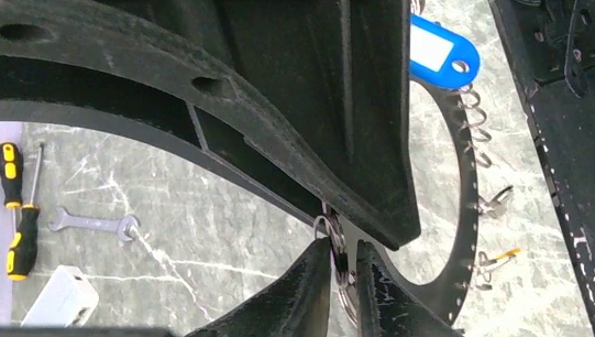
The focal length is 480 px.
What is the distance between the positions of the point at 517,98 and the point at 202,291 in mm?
379

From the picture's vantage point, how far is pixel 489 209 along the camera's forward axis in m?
0.39

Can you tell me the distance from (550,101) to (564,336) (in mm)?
195

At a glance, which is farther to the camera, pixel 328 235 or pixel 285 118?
pixel 328 235

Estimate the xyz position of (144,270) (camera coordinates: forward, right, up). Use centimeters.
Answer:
(58.5, -17.9, -12.1)

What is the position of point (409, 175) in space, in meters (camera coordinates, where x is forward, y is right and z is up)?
(0.144, 0.035, -0.002)

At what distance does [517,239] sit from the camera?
0.37m

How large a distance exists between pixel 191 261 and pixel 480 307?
0.32 m

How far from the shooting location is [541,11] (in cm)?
40.5

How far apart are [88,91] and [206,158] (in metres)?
0.03

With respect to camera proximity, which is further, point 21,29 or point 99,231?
point 99,231

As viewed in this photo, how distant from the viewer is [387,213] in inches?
5.40

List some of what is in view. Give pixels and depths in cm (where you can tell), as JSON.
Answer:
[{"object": "table", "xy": [217, 247], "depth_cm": 53.8}, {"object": "blue-tagged key", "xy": [443, 51], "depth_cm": 14.9}, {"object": "yellow-orange-tagged key", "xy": [498, 254], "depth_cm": 37.9}, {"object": "small silver split ring", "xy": [334, 231]}]

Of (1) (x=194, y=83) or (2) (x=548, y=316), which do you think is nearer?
(1) (x=194, y=83)

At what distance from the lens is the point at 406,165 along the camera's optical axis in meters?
0.14

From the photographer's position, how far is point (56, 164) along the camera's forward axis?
72.9 cm

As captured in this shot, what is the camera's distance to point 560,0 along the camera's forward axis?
392 mm

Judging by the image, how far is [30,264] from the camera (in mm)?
685
